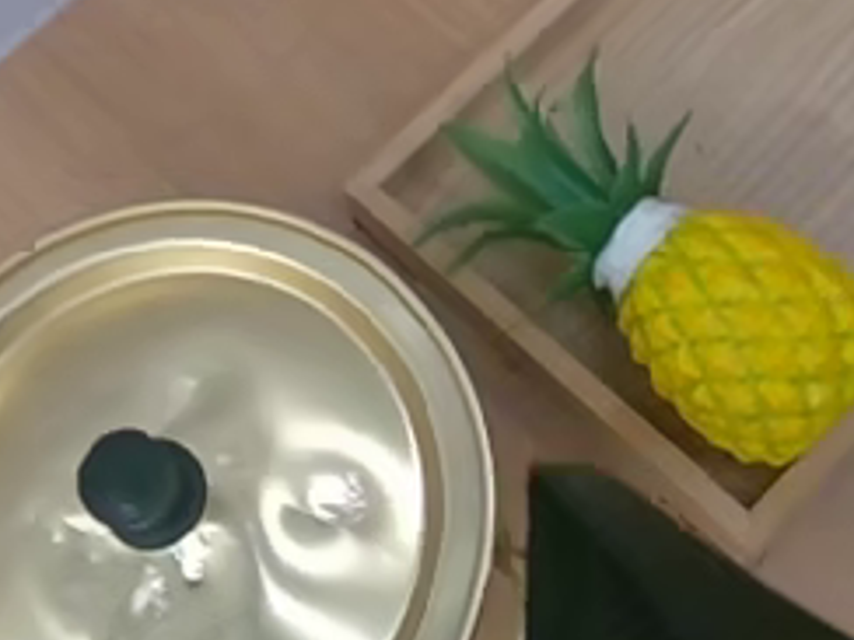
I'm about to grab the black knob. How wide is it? 0.032 m.
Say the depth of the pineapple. 0.340 m.
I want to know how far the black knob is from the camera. 0.319 m.
